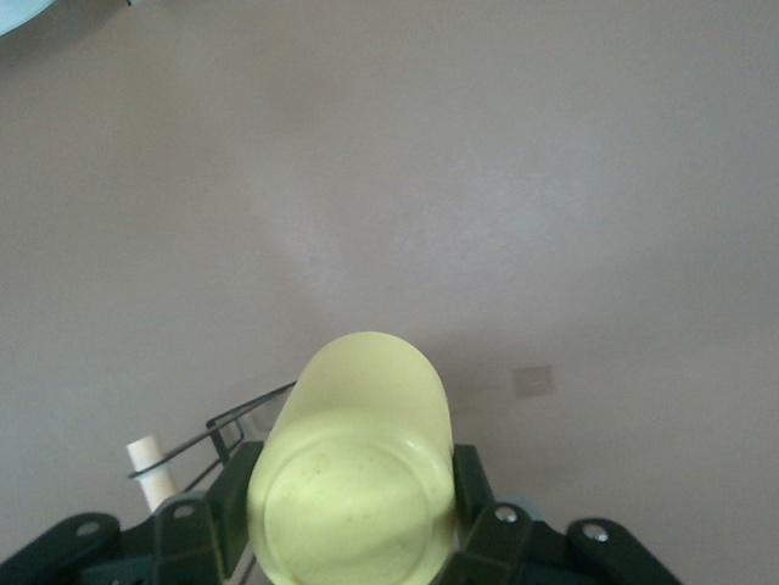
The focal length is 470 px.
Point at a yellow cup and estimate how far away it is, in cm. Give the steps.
Location: (353, 486)
Edges: (258, 458), (450, 458)
Size in the image = 450 - 258 = 192 px
True size: about 5.2 cm
Depth = focal length * true size / size in the image = 470 * 5.2 / 192 = 12.7 cm
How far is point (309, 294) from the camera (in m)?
0.397
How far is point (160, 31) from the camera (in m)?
0.414
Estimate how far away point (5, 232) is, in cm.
43.8
